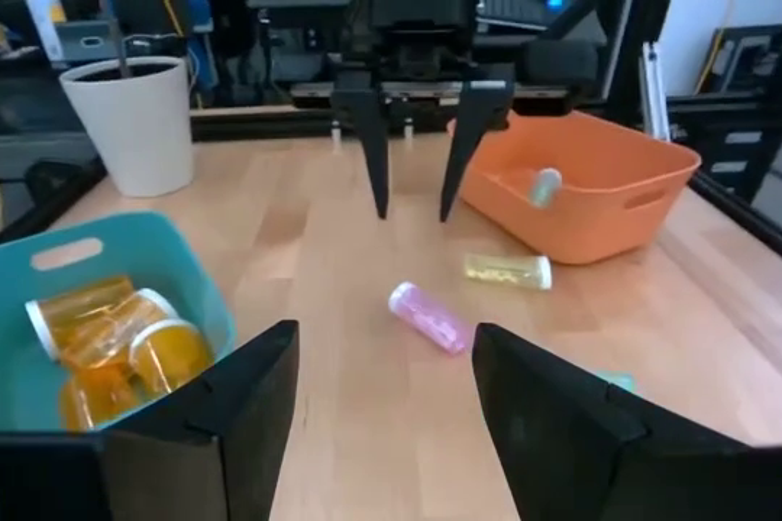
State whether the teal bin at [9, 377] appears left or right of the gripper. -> left
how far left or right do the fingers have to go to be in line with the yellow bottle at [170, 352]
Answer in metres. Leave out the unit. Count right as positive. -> -0.12
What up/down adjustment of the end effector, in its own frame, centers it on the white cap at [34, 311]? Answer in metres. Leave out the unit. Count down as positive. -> 0.09
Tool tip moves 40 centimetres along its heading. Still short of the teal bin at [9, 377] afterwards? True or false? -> false
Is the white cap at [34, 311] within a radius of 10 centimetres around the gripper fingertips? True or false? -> false
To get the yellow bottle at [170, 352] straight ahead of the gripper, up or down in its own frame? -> down
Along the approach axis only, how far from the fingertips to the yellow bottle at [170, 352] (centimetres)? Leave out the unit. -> 16
